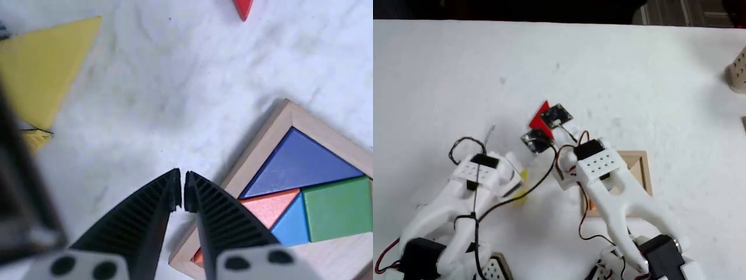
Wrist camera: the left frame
How much is the distance from the blue triangle at [297, 164] to the tray at [263, 146]?
0.020 m.
how far away is the blue triangle at [297, 164] from the camera in this shot
0.139 m.
Identify the one closer to the camera: the tray at [263, 146] or the spot at [76, 269].
The spot at [76, 269].
closer one? the spot at [91, 244] / the spot at [334, 163]
The spot at [91, 244].
Where along the depth axis is the spot at [199, 132], counting from the camera?
0.149 m.
The spot at [293, 192] — depth?
0.144 m.
Checking: how far is the spot at [330, 217] from my camera right now?
0.146 m.
